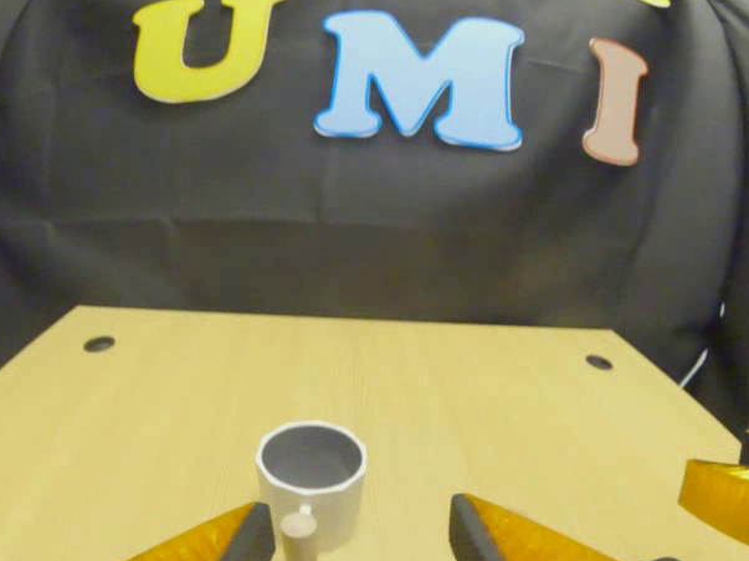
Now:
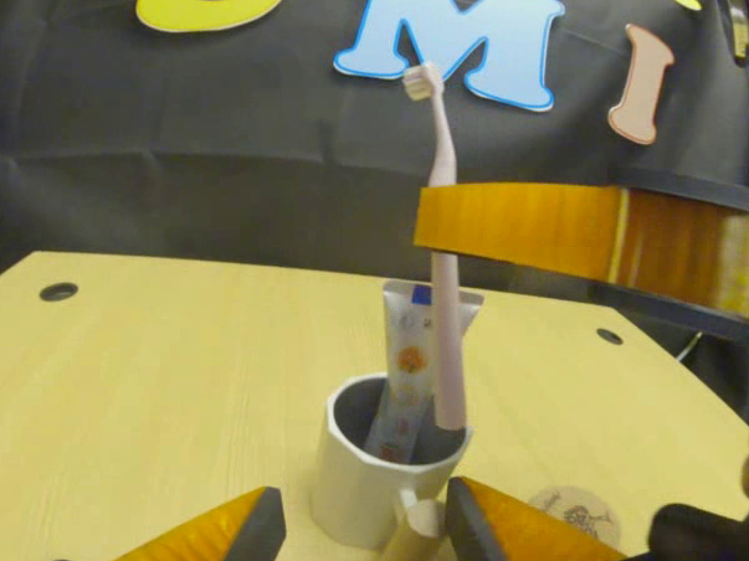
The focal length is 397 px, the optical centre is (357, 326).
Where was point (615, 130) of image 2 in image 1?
[592, 156]
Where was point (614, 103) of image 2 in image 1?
[587, 127]
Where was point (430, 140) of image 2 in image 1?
[408, 194]
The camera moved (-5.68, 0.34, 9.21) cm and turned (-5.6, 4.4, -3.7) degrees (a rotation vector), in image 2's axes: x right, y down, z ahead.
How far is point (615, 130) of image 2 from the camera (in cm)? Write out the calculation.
Match in image 1: (592, 156)
Lens distortion: too large to triangulate
Estimated depth ≈ 52.8 cm
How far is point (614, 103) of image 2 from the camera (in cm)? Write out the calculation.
Match in image 1: (587, 127)
Lens distortion: too large to triangulate
Estimated depth ≈ 49.6 cm
